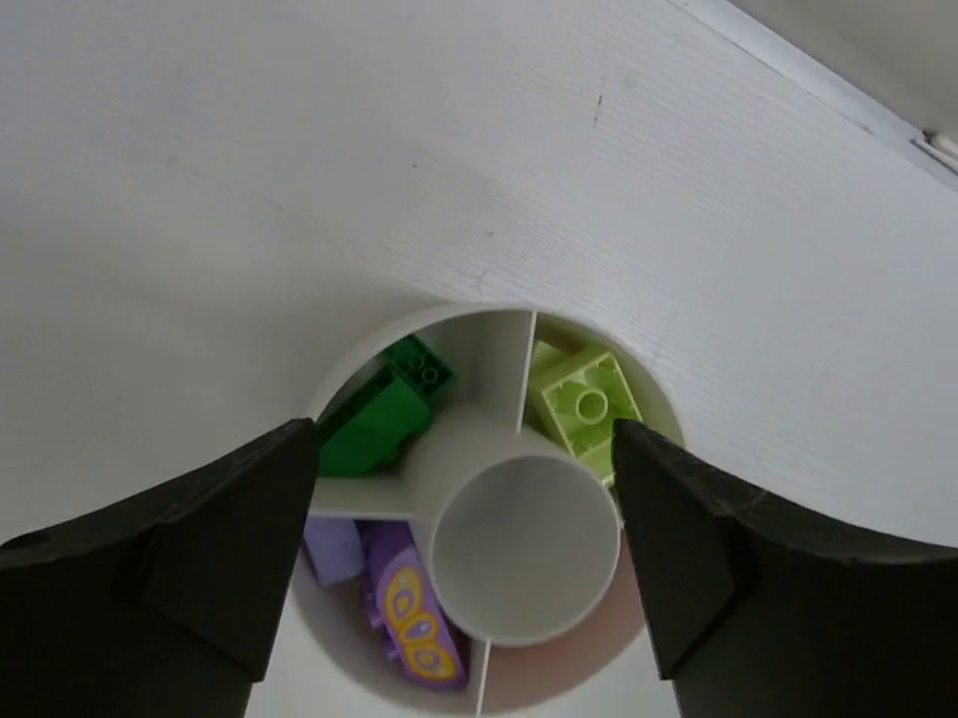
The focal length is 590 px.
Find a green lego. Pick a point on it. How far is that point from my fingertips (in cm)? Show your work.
Where the fingertips would meet: pixel (460, 431), depth ≈ 14.9 cm
Green lego: pixel (364, 434), depth ≈ 21.6 cm
Forward = object depth - fingertip depth = 21.6 - 14.9 = 6.7 cm
Right of the fingertips ≈ -3.8 cm
Down from the fingertips ≈ 0.9 cm
Total distance = √(forward² + right² + down²) = √(6.7² + (-3.8)² + 0.9²) = 7.8 cm
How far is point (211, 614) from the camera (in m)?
0.095
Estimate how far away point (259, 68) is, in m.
0.250
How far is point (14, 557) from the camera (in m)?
0.065
